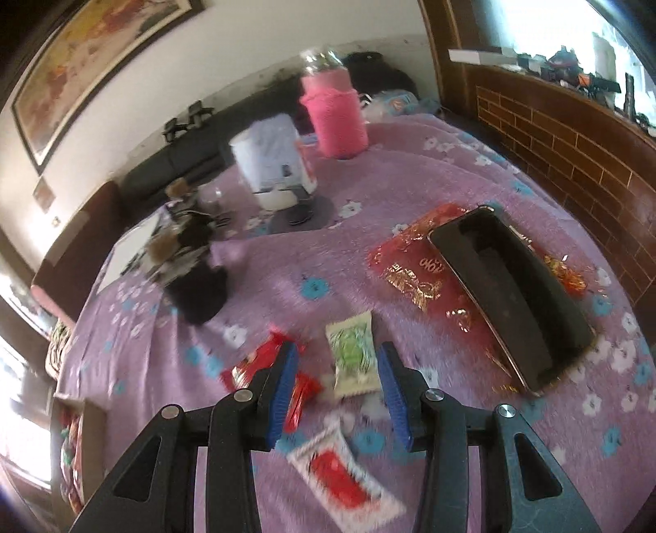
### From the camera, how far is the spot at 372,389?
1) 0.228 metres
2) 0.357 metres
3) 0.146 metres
3)

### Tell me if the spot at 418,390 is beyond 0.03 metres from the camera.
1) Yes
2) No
1)

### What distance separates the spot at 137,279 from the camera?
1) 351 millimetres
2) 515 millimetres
1)

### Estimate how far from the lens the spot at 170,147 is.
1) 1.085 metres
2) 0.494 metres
1)

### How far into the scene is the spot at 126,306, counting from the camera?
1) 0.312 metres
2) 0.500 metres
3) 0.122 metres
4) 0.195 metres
1)

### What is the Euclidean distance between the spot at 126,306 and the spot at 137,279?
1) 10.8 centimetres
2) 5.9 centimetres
2)

